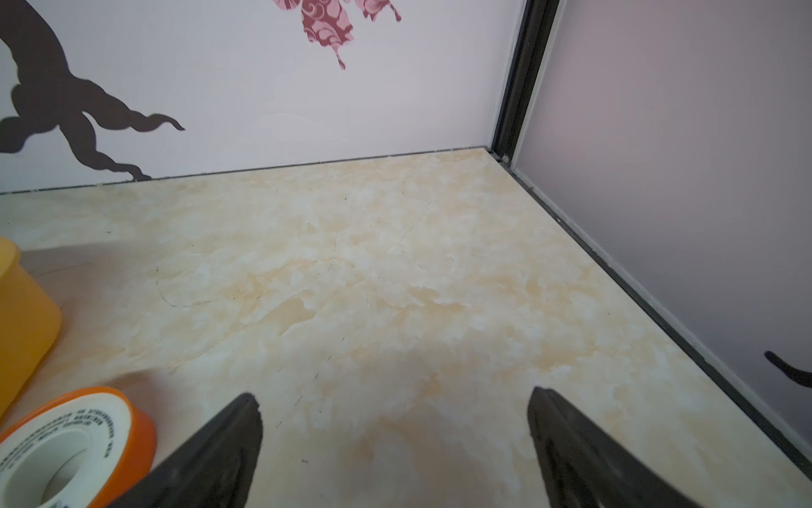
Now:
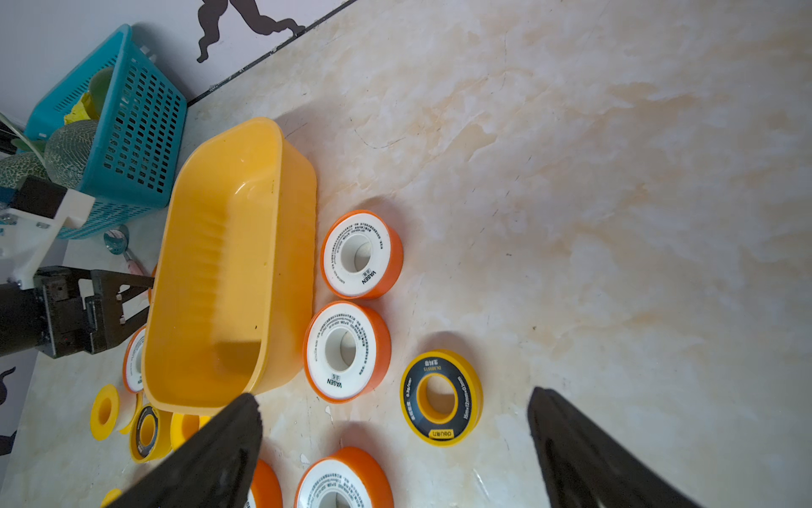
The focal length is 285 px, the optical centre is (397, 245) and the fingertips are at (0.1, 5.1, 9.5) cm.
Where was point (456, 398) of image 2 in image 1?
out of view
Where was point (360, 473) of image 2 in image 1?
out of view
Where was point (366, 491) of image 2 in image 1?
out of view
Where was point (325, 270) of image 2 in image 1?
out of view
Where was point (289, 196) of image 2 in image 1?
out of view
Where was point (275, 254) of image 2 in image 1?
out of view
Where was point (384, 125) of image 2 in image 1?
[197, 282]
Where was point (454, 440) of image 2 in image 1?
out of view
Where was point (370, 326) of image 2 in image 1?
out of view
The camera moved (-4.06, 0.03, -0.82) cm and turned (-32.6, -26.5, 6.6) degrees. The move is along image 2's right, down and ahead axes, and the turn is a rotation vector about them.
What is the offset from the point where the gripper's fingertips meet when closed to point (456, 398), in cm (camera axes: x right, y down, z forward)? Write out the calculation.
In image 1: out of view, so can't triangulate
Depth by eye ≈ 19.1 cm
Right of the camera ≈ 4.0 cm
Down from the camera ≈ 9.6 cm
From the fingertips = (right, down, depth) - fingertips = (4.0, 9.6, 19.1) - (0.1, 5.1, 9.5) = (3.9, 4.5, 9.6) cm
Would the fingertips close on that exact spot? no
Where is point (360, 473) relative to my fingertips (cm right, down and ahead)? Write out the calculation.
In image 1: out of view, so can't triangulate
Depth by eye ≈ 20.2 cm
Right of the camera ≈ -2.6 cm
Down from the camera ≈ 15.1 cm
From the fingertips = (right, down, depth) - fingertips = (-2.6, 15.1, 20.2) - (0.1, 5.1, 9.5) = (-2.7, 10.0, 10.7) cm
Would the fingertips close on that exact spot? no
